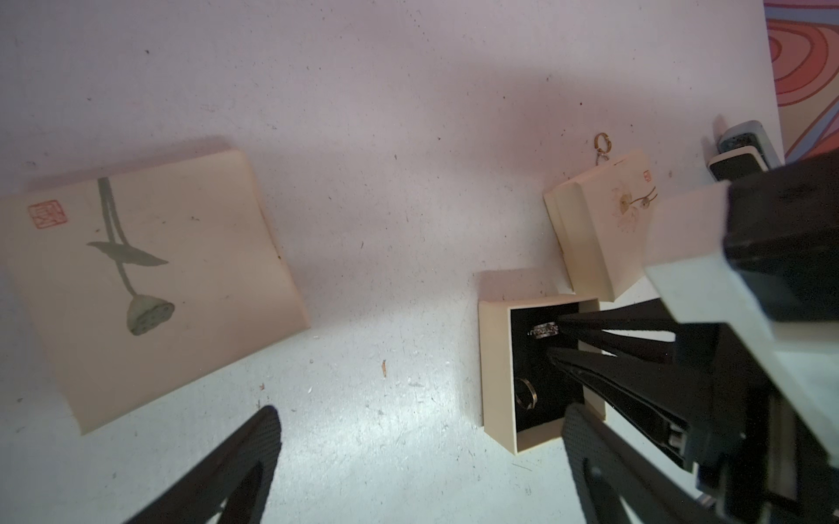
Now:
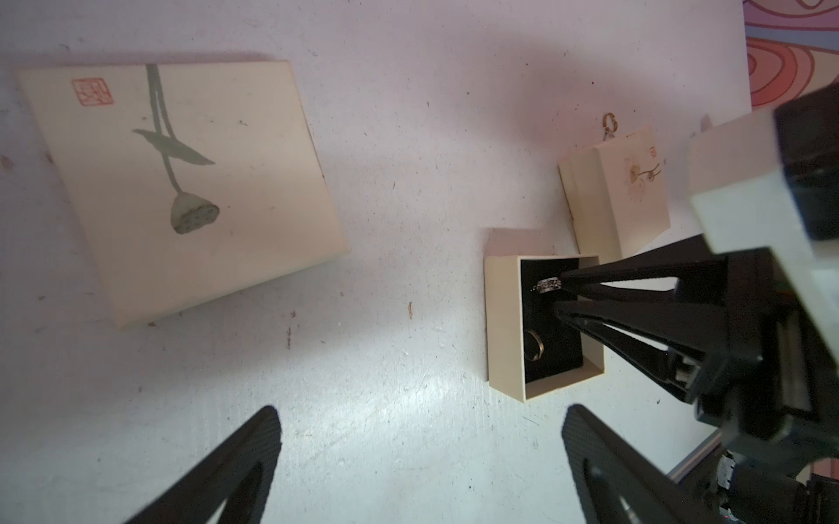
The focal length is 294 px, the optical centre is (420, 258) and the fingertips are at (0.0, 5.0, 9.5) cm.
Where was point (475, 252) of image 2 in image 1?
[452, 300]
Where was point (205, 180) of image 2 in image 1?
[159, 281]
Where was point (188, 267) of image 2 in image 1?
[148, 364]
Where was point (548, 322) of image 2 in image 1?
[544, 367]
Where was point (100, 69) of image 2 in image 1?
[54, 191]
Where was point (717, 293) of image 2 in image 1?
[709, 356]
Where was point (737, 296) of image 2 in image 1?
[725, 363]
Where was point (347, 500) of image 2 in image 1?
out of view
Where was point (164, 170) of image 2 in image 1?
[119, 276]
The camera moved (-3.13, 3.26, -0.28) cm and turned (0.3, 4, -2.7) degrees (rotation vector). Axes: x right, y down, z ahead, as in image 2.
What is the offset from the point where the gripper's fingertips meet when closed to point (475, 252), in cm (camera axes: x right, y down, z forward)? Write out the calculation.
In image 1: (452, 300)
Lens distortion: small
Without the rotation = (452, 300) rotated by (-0.3, -4, 2.7) degrees = (429, 302)
Shift in y = 302 - 252 = 50 px
Pixels from centre = 302 - 258 = 44 px
Depth = (focal length · move down - pixels from centre · move ahead) / shift = (294 · 3.26 - 44 · (-0.28)) / 50 = (958.44 - (-12.32)) / 50 = 970.76 / 50 = 19.4 cm
Right of the camera = (x - centre x) · depth / focal length = (475 - 420) · 19.4 / 294 = 3.6 cm
Down from the camera = (y - centre y) · depth / focal length = (252 - 258) · 19.4 / 294 = -0.4 cm
From the fingertips = (right, down, depth) - fingertips = (3.6, -0.4, 19.4) - (0.0, 5.0, 9.5) = (3.6, -5.4, 9.9) cm
Is that point where the fingertips would close? no
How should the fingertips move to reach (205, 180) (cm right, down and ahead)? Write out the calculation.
In image 1: (159, 281)
Lens distortion: small
Without the rotation = (159, 281) rotated by (-0.3, -4, 2.7) degrees = (119, 271)
Shift in y = 271 - 180 = 91 px
Pixels from centre = 271 - 258 = 13 px
Depth = (focal length · move down - pixels from centre · move ahead) / shift = (294 · 3.26 - 13 · (-0.28)) / 91 = (958.44 - (-3.64)) / 91 = 962.08 / 91 = 10.6 cm
Right of the camera ≈ -7.8 cm
Down from the camera ≈ -2.6 cm
From the fingertips = (right, down, depth) - fingertips = (-7.8, -2.6, 10.6) - (0.0, 5.0, 9.5) = (-7.8, -7.6, 1.1) cm
Is that point where the fingertips would close? no
